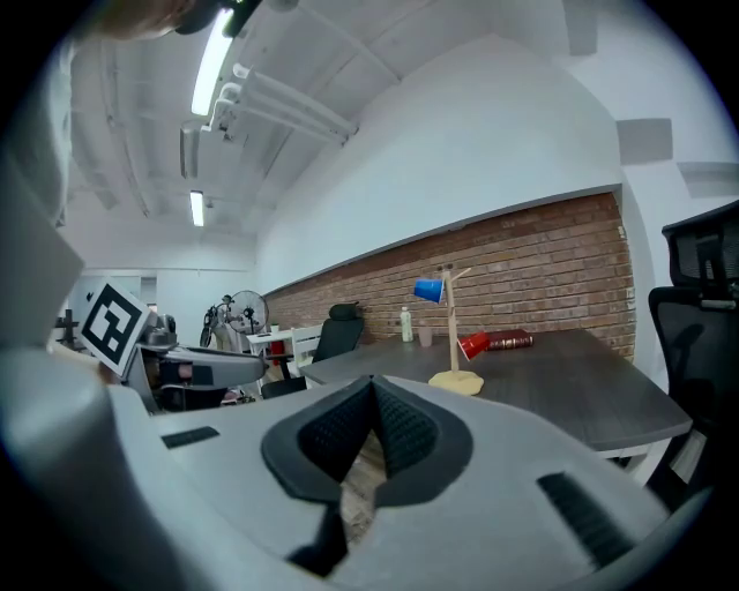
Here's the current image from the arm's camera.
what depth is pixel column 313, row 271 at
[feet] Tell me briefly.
It's about 6.4 ft away.
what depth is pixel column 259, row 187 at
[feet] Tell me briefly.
It's about 8.0 ft away.
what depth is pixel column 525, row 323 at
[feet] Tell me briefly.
It's about 2.5 ft away.
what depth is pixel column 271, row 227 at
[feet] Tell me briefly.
It's about 10.4 ft away.
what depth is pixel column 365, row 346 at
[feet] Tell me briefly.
It's about 3.5 ft away.
